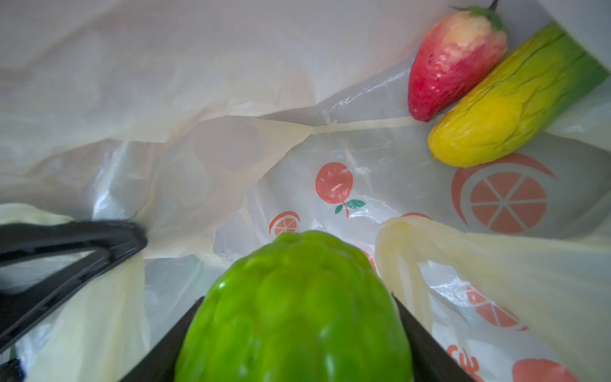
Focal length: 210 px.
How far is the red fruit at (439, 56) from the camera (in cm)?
14.9
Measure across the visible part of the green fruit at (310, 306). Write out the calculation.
Actual size ≈ 6.4 cm
Endpoints: (200, 306), (395, 306)
Size in the image = 395 - 200 = 195 px
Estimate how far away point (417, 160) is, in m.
0.201
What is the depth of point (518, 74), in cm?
13.5
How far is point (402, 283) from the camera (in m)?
0.197
